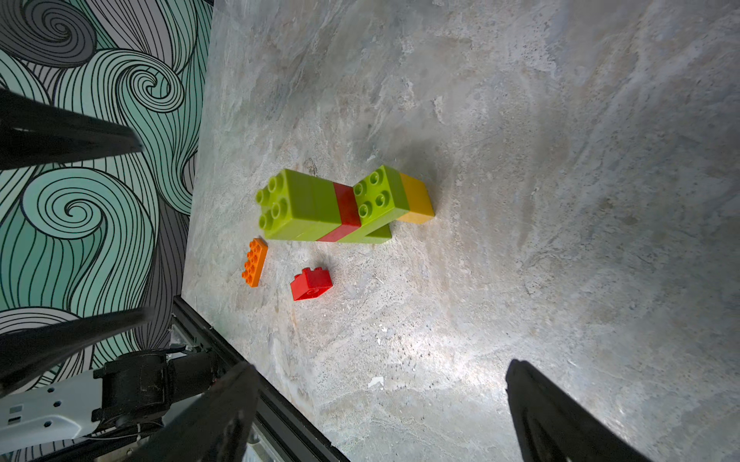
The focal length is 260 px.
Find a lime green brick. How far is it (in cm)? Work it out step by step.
Position in the image: (296, 199)
Edges: (258, 203), (338, 206)
Span in pixels = √((338 - 258)² + (206 - 203)²) = 80 px
Physical span ≈ 5.3 cm
Distance from the camera = focal length · physical span / span in pixels = 260 · 5.3 / 80 = 17.2 cm
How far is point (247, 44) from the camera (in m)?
0.445
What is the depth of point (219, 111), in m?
0.544
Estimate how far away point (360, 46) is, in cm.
27.8
